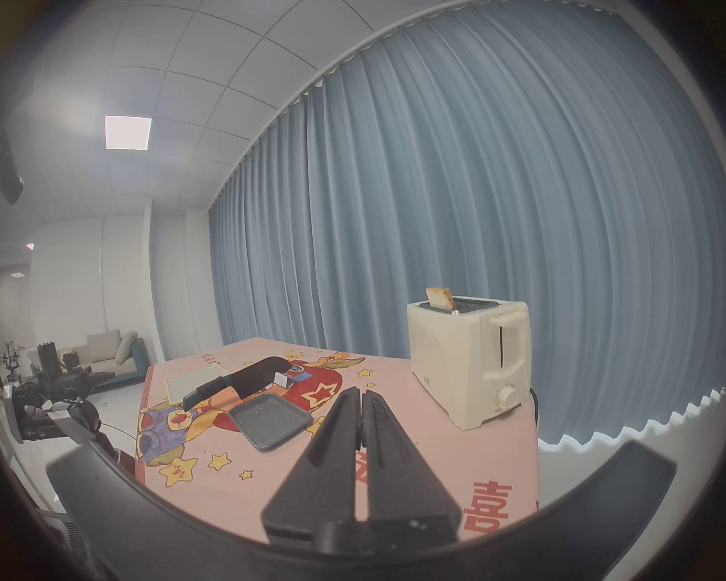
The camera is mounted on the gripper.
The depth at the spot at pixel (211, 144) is 164 centimetres.
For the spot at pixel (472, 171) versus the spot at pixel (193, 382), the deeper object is the spot at pixel (472, 171).
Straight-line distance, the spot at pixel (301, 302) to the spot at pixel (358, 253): 63 centimetres.
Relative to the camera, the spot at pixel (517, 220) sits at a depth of 68 centimetres.
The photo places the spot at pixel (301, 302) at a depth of 150 centimetres.
